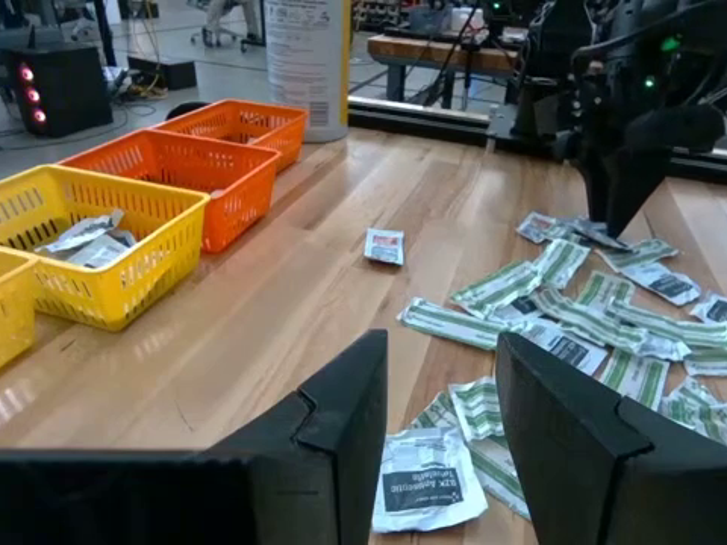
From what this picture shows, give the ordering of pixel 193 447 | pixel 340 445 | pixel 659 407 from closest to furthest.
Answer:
pixel 340 445 < pixel 193 447 < pixel 659 407

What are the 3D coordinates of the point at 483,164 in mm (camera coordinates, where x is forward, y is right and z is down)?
(641, 160, -143)

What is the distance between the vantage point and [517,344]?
0.095 metres

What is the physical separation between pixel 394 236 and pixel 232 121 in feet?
0.978

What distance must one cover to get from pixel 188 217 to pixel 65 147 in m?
3.193

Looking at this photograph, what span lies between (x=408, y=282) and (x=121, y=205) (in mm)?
232

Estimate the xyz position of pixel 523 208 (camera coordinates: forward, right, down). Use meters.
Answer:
(0.524, 0.175, -0.070)

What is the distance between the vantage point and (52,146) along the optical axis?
3031 millimetres

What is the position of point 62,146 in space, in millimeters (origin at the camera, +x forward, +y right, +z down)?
(3036, -1772, -749)

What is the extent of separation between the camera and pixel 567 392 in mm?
73

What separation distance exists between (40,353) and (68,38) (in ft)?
11.764

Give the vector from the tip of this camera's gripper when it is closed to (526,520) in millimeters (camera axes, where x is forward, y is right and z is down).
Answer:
(112, 57, 95)

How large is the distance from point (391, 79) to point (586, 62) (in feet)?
4.955

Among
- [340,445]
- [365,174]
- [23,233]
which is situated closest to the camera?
[340,445]

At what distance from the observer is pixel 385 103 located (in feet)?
2.619

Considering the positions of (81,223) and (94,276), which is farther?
(81,223)

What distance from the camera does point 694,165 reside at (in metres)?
0.625

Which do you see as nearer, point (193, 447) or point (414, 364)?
point (193, 447)

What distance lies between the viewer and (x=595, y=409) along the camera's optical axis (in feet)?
0.220

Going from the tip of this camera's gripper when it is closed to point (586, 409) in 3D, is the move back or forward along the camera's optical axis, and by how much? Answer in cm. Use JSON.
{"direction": "back", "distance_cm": 4.1}

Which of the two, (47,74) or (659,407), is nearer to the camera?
(659,407)

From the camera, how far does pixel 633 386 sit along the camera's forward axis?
29.0 cm

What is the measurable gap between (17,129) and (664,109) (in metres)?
3.814

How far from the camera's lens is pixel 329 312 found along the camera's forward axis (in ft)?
1.159

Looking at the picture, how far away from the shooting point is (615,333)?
33.2cm

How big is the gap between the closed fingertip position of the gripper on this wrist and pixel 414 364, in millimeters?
205

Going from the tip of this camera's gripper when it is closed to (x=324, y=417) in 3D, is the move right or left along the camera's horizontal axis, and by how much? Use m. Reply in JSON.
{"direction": "left", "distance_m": 0.024}
